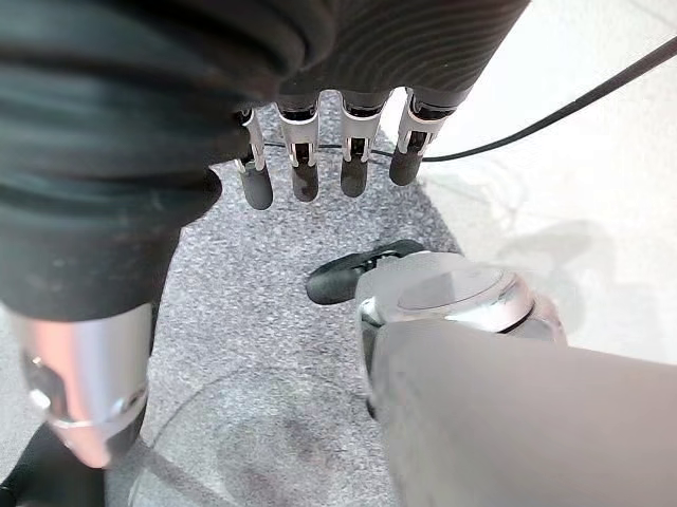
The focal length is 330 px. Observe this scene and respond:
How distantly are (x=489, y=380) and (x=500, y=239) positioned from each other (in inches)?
20.15

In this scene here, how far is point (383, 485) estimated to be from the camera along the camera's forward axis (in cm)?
64.4

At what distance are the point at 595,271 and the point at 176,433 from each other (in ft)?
2.672

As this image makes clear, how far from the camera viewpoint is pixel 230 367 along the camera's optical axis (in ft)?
2.045

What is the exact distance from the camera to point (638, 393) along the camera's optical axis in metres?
0.106

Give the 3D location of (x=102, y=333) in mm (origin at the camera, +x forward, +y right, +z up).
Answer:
(52, -34, -9)

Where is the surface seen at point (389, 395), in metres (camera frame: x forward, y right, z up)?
(0.161, 0.032, -0.060)

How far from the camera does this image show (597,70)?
0.528 meters

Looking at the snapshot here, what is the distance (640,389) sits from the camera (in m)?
0.107

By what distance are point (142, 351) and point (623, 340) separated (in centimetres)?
77.3

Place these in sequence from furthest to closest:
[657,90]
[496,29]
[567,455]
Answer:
1. [657,90]
2. [567,455]
3. [496,29]

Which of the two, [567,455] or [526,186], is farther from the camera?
[526,186]

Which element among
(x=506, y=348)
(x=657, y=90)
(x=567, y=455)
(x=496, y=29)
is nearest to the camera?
(x=496, y=29)

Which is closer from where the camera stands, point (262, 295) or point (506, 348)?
point (506, 348)

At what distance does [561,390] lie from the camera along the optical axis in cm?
11.4

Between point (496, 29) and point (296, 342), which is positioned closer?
point (496, 29)

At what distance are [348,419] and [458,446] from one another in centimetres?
56.3

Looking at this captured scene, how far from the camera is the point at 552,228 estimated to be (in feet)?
1.850

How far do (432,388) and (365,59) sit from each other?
12.1 cm

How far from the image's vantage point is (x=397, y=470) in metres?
0.133

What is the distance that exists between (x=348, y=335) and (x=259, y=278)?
0.621 feet

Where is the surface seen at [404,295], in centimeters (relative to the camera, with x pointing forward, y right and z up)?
(23.3, 5.7, -1.7)

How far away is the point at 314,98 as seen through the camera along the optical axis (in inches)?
4.86
